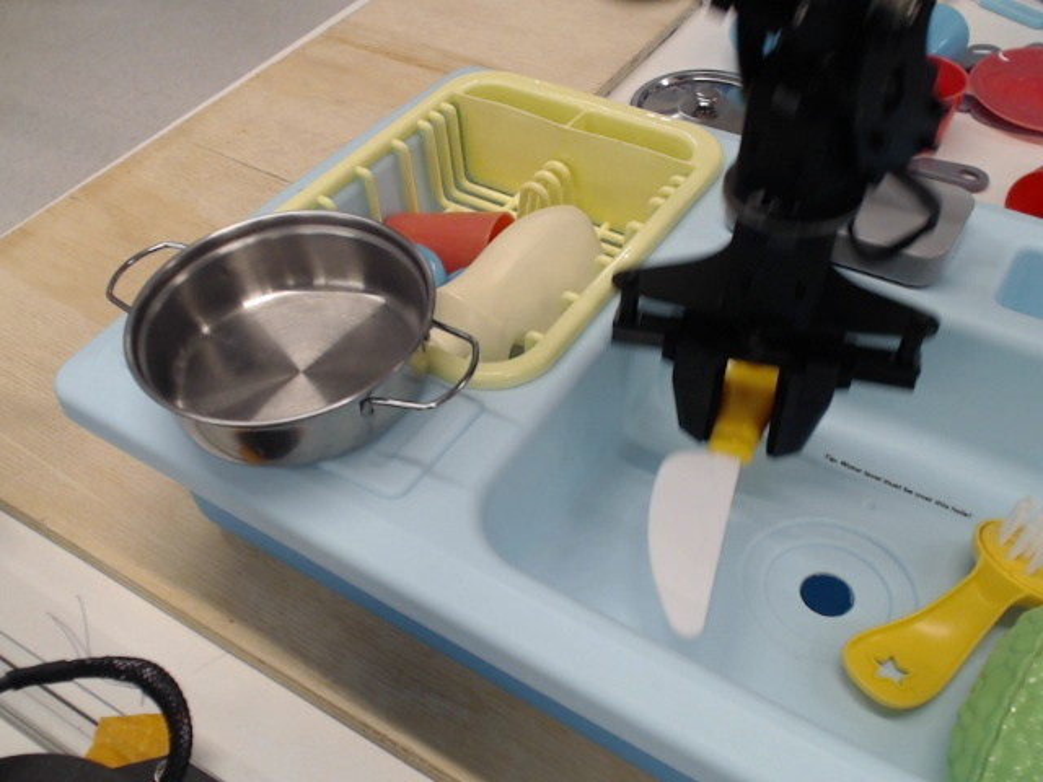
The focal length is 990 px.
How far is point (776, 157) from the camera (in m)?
0.276
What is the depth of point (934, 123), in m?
0.274
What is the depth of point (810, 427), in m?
0.343
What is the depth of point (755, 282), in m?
0.307
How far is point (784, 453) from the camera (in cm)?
35.8
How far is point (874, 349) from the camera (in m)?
0.332
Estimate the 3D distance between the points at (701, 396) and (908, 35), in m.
0.142
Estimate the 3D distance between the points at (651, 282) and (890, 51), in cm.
11.3
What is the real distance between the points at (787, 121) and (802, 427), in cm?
11.8
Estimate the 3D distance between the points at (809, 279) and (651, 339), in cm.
6.4
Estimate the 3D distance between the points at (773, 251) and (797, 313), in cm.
2.5
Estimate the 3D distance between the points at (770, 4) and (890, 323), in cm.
13.4
